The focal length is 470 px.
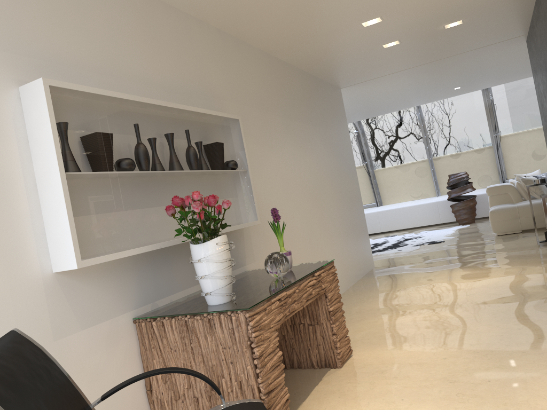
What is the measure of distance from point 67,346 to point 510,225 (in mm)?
7847

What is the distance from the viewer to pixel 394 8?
4.58 meters

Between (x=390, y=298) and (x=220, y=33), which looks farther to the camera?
(x=390, y=298)

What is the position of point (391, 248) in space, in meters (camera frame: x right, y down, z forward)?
(2.32, 0.86, 9.33)

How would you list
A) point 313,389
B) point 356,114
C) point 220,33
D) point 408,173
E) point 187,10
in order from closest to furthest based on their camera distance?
point 313,389 → point 187,10 → point 220,33 → point 356,114 → point 408,173

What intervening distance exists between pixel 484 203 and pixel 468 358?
9.27m

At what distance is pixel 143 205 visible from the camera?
272 cm

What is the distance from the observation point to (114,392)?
1919 millimetres

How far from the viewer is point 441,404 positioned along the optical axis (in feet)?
8.49

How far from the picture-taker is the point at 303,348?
352 centimetres

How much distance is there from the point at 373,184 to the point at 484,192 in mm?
2752

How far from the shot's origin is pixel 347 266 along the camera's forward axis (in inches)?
250

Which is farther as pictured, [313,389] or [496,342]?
[496,342]

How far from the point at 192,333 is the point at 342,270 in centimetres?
382

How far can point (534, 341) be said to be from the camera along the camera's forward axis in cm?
322

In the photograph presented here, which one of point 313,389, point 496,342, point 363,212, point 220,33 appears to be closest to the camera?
point 313,389

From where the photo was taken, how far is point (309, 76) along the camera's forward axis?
630 cm

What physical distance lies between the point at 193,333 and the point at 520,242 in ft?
21.0

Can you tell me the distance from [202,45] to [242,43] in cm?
79

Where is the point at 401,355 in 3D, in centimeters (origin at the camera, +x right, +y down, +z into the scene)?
(93, 109, 343)

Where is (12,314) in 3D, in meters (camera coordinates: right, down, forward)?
(-1.15, 0.48, 2.09)

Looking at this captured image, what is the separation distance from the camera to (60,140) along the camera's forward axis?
7.46 ft
